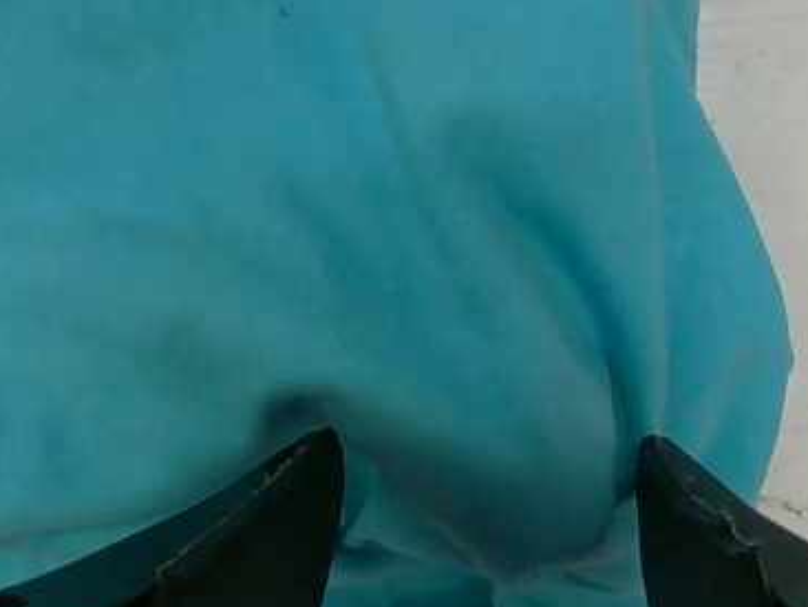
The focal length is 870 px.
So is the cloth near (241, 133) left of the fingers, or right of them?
left

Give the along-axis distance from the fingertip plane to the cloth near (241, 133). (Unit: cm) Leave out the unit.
3.9

